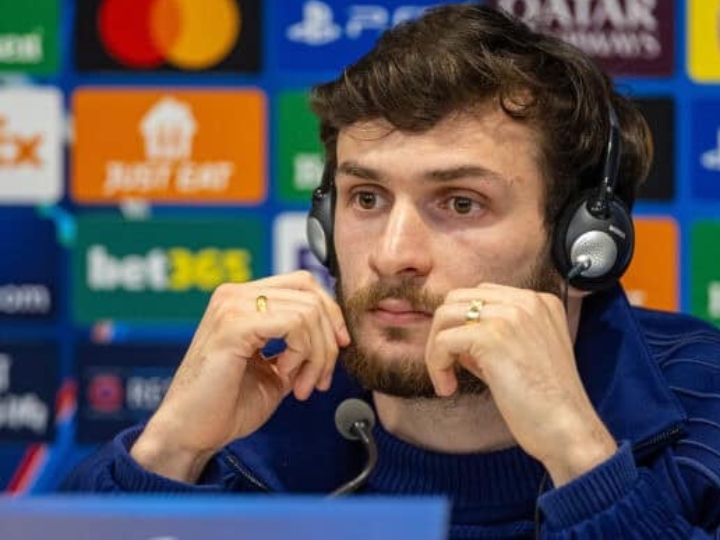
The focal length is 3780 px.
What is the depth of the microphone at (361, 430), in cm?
234.3
